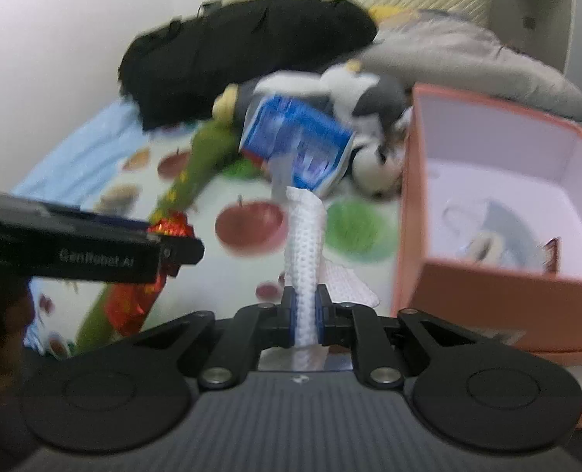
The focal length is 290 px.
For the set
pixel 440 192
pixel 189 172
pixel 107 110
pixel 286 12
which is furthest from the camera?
pixel 107 110

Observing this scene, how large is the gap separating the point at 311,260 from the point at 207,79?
22.10 inches

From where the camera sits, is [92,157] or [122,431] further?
[92,157]

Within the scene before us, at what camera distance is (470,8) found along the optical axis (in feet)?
3.570

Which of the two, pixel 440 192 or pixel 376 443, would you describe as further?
pixel 440 192

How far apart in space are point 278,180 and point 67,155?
0.674 metres

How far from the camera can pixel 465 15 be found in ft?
3.063

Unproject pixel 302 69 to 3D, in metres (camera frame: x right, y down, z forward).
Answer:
(0.021, -0.345, 0.525)

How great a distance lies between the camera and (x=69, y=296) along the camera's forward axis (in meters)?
0.279

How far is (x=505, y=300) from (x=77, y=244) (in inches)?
8.10

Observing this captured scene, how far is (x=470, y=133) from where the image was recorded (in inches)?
13.91

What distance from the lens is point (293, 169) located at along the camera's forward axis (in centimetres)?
35.1

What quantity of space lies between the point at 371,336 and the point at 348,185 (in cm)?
32.0

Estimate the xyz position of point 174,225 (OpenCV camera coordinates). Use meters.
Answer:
(-0.083, -0.007, 0.193)

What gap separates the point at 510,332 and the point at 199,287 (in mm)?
277

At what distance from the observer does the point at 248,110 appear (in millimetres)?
363

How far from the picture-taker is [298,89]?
406 millimetres

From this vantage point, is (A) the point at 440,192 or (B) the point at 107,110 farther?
(B) the point at 107,110

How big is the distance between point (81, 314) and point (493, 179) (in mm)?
588

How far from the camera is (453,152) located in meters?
0.385

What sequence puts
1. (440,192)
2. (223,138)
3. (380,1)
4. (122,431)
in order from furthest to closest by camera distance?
(380,1) → (223,138) → (440,192) → (122,431)

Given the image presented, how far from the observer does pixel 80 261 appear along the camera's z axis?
87 mm

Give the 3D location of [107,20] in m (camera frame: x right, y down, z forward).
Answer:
(-1.058, -1.188, 1.013)
